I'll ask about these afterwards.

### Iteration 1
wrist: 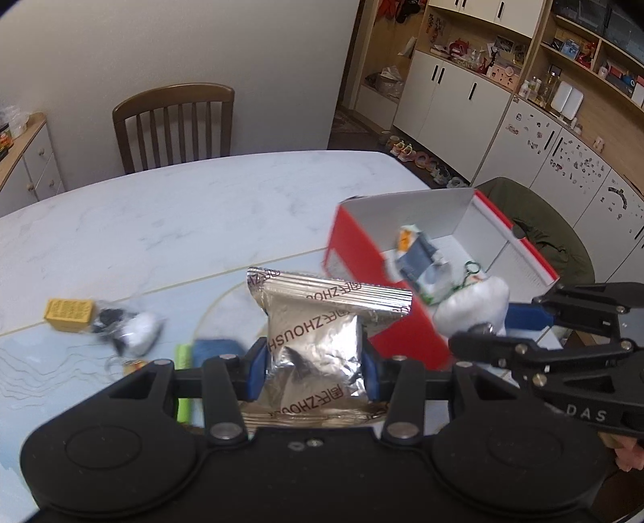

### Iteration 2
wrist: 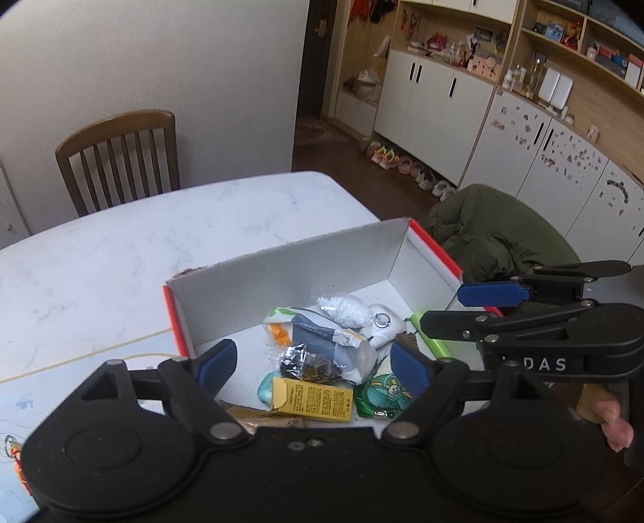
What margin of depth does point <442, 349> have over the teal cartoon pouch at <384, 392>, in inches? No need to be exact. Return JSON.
{"result_in": 3}
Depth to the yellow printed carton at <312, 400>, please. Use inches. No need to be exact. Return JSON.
{"result_in": 10}
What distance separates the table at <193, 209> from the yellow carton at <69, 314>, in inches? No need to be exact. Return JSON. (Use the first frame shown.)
{"result_in": 10}
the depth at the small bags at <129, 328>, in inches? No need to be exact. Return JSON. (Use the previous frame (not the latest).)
{"result_in": 11}
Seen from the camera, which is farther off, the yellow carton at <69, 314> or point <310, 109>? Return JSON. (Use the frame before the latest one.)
{"result": "point <310, 109>"}
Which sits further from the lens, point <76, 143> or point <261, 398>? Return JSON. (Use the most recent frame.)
{"result": "point <76, 143>"}
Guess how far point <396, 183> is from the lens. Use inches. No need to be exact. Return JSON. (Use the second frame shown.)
{"result_in": 83}
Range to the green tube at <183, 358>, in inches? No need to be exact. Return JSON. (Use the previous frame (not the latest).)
{"result_in": 10}
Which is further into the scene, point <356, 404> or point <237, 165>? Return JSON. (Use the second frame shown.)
{"result": "point <237, 165>"}
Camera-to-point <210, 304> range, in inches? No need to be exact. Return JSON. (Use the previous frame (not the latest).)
{"result_in": 13}
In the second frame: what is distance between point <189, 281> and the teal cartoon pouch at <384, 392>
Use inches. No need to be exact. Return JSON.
{"result_in": 8}
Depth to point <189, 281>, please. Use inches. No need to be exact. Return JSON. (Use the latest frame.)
{"result_in": 10}
